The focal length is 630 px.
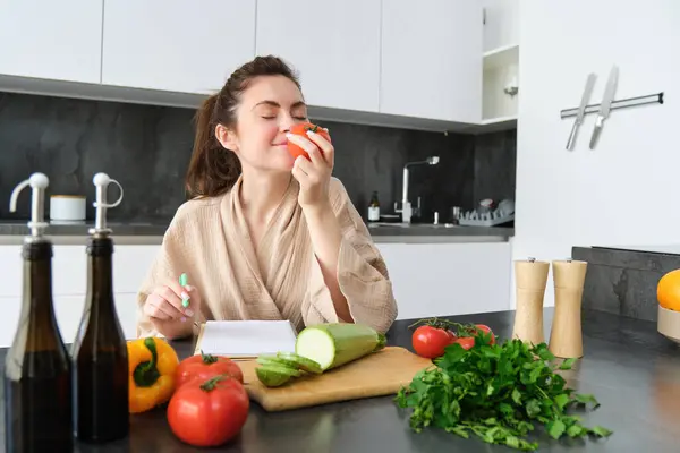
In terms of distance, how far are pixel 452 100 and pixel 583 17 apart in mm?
810

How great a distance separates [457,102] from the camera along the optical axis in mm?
3477

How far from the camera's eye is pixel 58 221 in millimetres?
2635

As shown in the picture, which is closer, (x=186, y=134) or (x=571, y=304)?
(x=571, y=304)

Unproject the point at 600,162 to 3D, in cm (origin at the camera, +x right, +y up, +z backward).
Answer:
(116, 29, -280)

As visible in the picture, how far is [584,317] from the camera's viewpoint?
61.3 inches

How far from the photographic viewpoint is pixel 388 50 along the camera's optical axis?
3242mm

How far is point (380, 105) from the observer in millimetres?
3246

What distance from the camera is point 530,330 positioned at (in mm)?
1132

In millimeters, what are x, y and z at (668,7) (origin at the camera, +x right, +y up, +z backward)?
(1306, 873, -2498)

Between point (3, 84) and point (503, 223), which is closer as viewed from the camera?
point (3, 84)

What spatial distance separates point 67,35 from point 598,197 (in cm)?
236

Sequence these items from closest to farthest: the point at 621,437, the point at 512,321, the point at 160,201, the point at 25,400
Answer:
the point at 25,400 → the point at 621,437 → the point at 512,321 → the point at 160,201

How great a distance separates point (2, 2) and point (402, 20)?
6.09 ft

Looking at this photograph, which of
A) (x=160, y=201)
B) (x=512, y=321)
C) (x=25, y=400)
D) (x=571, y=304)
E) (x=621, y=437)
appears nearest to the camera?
(x=25, y=400)

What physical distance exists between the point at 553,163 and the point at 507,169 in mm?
723

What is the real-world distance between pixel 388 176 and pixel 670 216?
5.39 ft

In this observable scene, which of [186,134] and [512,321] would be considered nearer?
[512,321]

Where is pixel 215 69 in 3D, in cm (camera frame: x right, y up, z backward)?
(-56, 71, -282)

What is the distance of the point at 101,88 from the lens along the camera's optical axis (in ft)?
9.12

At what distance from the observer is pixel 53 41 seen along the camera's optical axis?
8.20 ft

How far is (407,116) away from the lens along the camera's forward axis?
3.35 m

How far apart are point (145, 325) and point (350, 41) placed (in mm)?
2178
